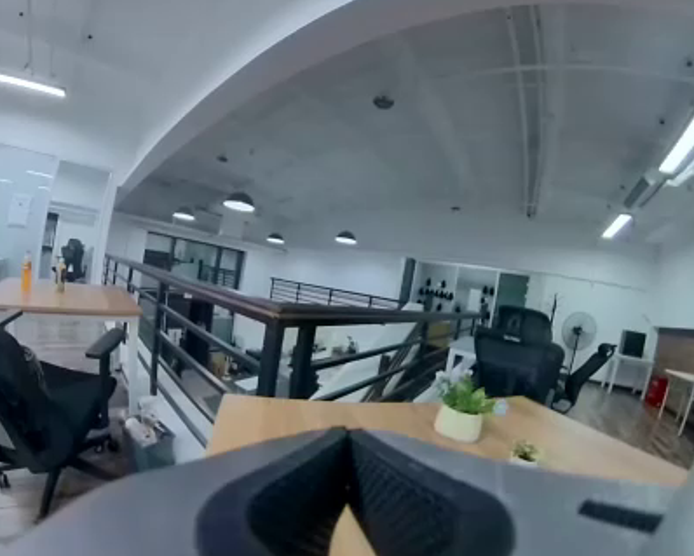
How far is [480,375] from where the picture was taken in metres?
1.396

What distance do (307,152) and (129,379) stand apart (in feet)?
13.779

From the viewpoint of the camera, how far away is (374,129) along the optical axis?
11.667ft

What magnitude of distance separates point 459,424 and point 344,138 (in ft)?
13.705

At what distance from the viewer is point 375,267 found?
5811 mm

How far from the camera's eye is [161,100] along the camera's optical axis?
2.936 meters

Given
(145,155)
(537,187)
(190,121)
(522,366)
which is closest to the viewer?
(522,366)

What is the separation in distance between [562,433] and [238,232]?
650.4 cm

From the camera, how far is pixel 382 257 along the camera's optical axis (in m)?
5.772

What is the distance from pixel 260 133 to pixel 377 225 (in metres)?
3.128

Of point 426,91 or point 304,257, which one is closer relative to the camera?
point 426,91

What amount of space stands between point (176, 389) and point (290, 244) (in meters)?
5.256

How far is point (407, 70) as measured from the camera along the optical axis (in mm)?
2434

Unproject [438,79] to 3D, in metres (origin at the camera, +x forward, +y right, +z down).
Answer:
(2.447, 0.989, -2.204)

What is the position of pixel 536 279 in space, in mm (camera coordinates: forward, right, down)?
(4511, 3723, -14)

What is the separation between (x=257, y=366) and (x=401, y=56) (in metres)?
3.097

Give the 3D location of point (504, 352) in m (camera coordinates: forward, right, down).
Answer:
(1.259, 0.858, 0.398)

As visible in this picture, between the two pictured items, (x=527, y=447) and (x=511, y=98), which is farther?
(x=511, y=98)

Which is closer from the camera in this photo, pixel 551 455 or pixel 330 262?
pixel 551 455

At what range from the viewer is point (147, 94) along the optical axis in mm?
2791

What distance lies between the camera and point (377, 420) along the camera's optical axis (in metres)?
0.644

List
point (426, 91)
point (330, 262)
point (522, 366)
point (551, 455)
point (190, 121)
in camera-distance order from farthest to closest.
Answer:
1. point (330, 262)
2. point (426, 91)
3. point (190, 121)
4. point (522, 366)
5. point (551, 455)

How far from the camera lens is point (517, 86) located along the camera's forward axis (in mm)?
2168
